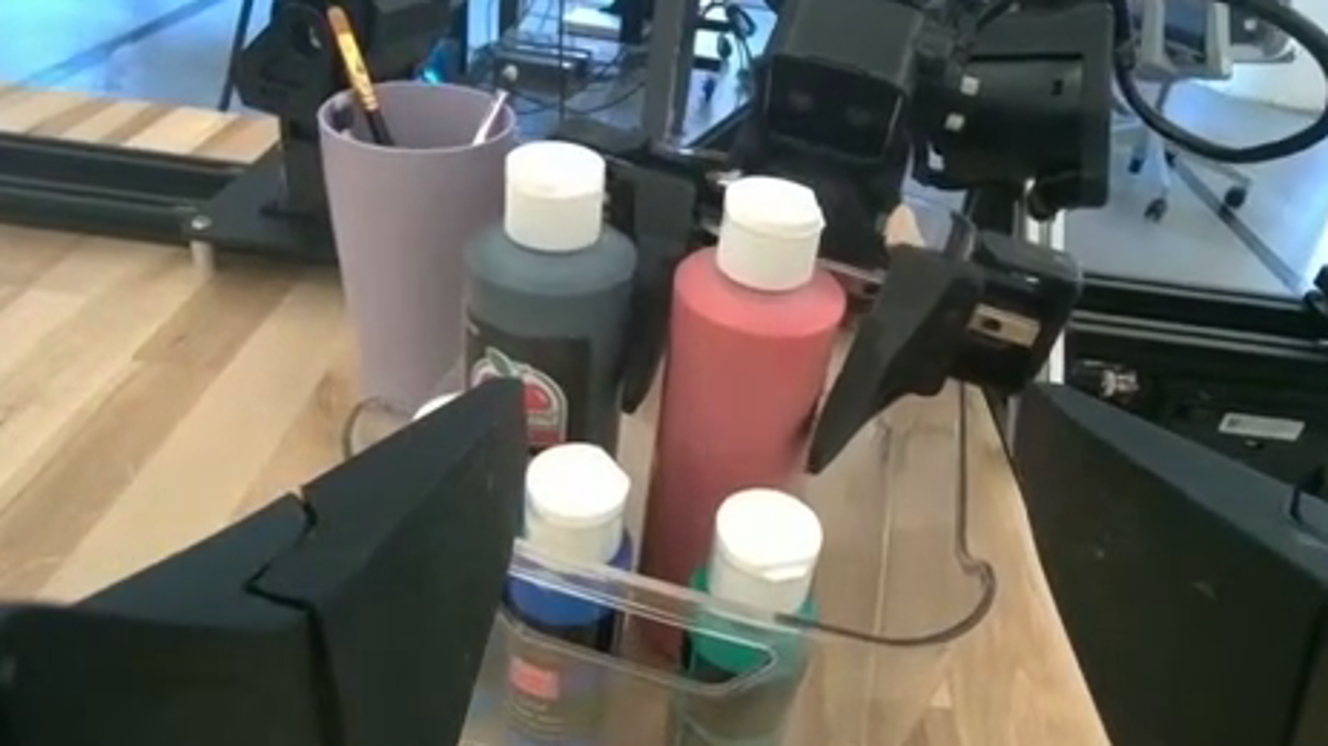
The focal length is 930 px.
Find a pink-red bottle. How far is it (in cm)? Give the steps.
Position in the image: (755, 308)
Edge pixels: (666, 373), (820, 393)
Size in pixels = √((820 - 666)² + (393 - 373)²) = 155 px
Actual size ≈ 4.1 cm
Distance from the camera = focal length × actual size / size in pixels = 930 × 4.1 / 155 = 24.6 cm
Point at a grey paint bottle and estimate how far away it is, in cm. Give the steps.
Position in the image: (552, 262)
Edge pixels: (466, 296), (629, 296)
Size in pixels = 629 - 466 = 163 px
Actual size ≈ 4.5 cm
Distance from the camera = focal length × actual size / size in pixels = 930 × 4.5 / 163 = 25.7 cm
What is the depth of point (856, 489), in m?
0.400
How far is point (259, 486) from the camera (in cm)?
36.2
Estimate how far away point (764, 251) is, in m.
0.231
